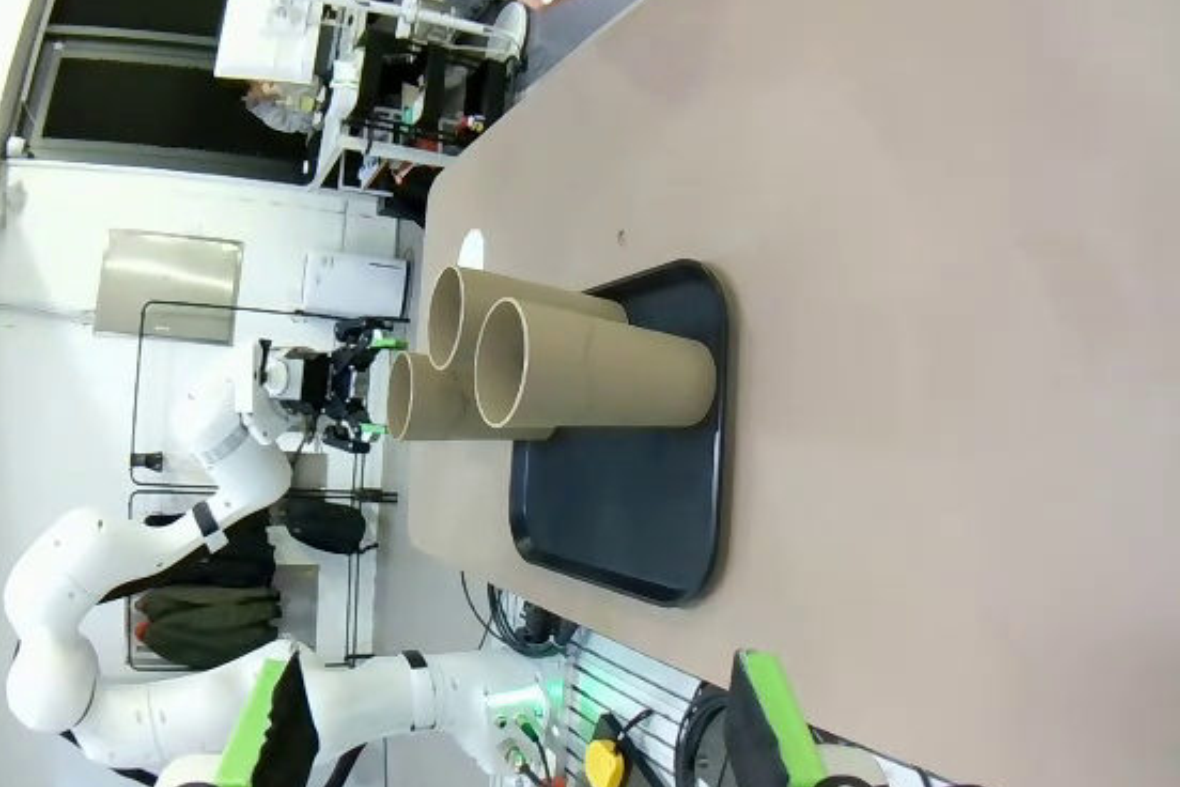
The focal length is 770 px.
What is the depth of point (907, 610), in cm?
37.7
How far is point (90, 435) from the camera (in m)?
3.830
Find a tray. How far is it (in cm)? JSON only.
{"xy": [616, 507], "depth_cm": 65.8}
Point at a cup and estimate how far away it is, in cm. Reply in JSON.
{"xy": [554, 368], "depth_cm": 47.9}
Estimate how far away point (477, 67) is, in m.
3.123
